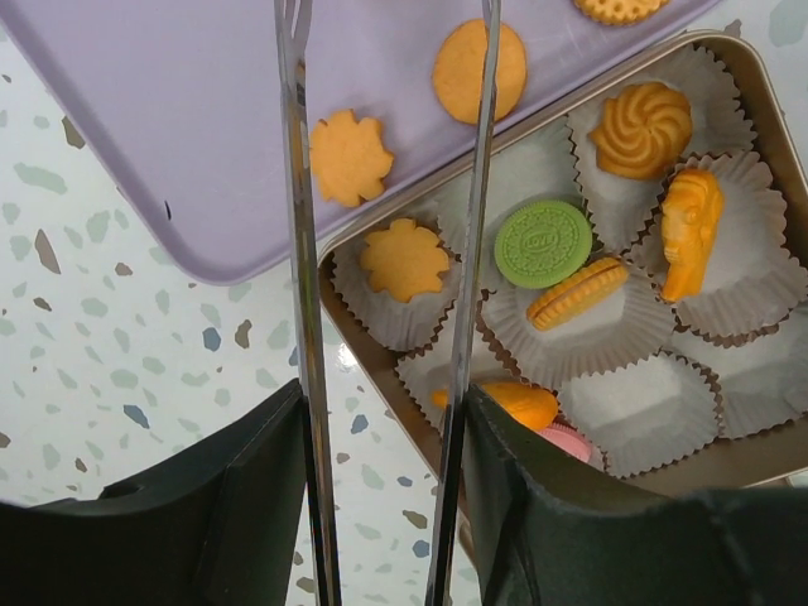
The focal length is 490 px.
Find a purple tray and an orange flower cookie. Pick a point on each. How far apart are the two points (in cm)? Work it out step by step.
Purple tray: at (191, 126), depth ≈ 25.0 cm
Orange flower cookie: at (347, 155), depth ≈ 23.0 cm
Difference across the image ≈ 8.6 cm
Depth difference = 25.0 - 23.0 = 2.0 cm
Total distance = √(difference across the image² + depth difference²) = √(8.6² + 2.0²) = 8.8 cm
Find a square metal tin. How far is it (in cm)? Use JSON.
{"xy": [379, 380], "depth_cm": 23.5}
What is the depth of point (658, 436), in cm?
26.1
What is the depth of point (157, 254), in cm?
28.3
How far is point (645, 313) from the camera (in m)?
0.236
